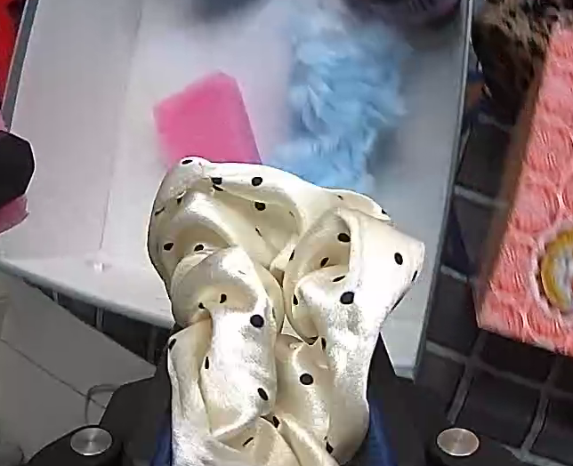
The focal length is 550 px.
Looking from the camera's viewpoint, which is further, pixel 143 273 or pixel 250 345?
pixel 143 273

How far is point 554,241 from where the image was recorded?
117 mm

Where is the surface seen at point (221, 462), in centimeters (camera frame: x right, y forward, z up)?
(-1.0, 8.3, -3.8)

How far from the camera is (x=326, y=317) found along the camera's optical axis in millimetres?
98

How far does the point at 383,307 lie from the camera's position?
9.9cm

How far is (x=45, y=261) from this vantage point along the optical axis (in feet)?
0.859

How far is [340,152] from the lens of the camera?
0.248 meters

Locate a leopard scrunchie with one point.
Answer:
[532,15]

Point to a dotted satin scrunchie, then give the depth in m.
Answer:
(278, 326), 0.103 m

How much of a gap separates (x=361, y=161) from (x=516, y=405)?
14.4 cm

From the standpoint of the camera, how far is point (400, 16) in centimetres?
24.9

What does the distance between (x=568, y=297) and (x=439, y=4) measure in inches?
7.17

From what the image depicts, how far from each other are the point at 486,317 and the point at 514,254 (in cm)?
1.6

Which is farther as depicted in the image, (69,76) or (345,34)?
(69,76)

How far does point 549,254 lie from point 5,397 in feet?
4.128

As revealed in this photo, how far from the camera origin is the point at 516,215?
121 millimetres

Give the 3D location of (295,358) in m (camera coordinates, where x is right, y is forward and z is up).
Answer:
(0.002, 0.096, -0.023)

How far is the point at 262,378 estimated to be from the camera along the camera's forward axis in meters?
0.093

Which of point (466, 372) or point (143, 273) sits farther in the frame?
point (143, 273)
